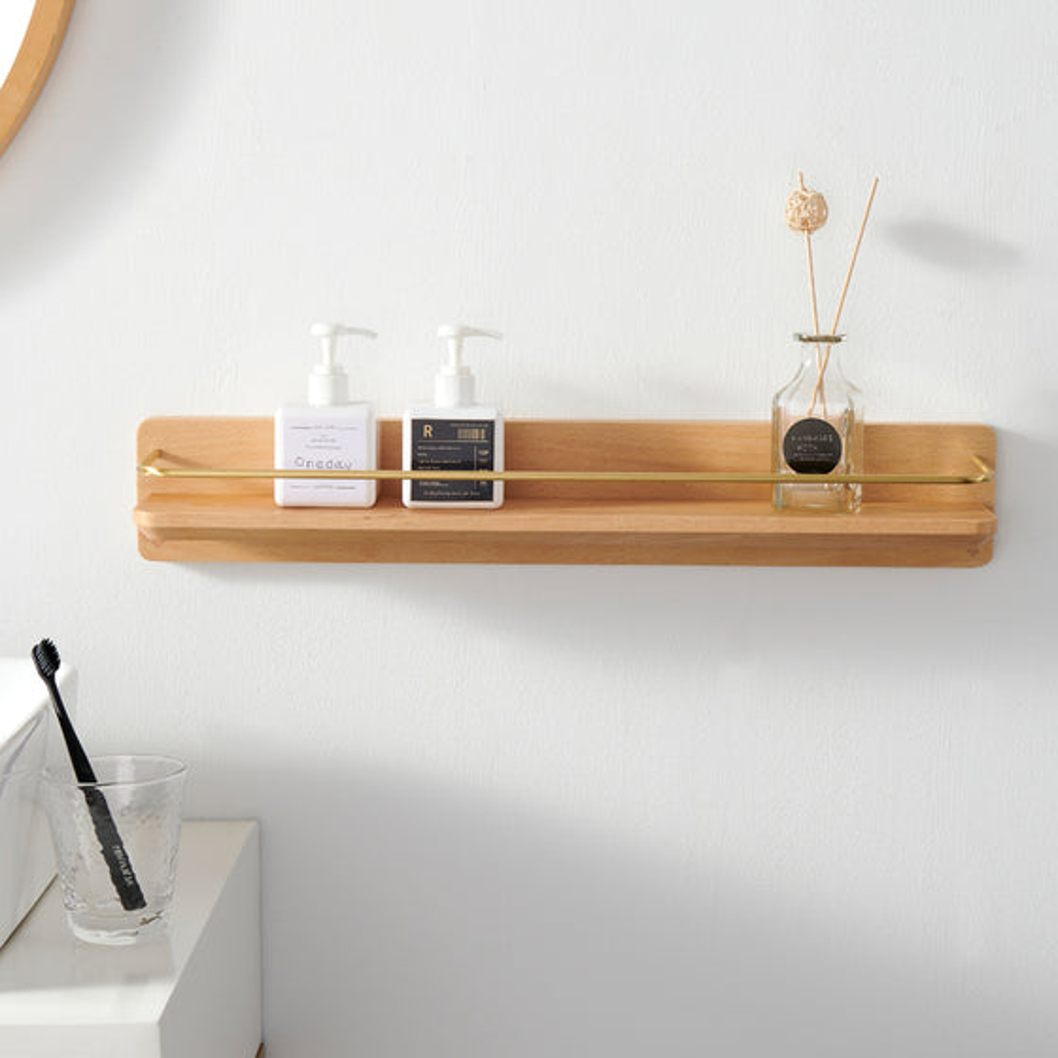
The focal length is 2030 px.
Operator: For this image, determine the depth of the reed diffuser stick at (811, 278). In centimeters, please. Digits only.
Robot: 138.1
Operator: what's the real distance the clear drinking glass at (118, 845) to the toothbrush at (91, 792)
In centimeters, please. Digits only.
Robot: 3.7
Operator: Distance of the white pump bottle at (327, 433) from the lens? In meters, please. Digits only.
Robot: 1.343
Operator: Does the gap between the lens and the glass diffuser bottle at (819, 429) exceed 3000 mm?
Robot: no
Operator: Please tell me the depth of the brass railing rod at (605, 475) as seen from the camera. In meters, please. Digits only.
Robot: 1.340
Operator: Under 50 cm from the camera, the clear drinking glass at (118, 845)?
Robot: no
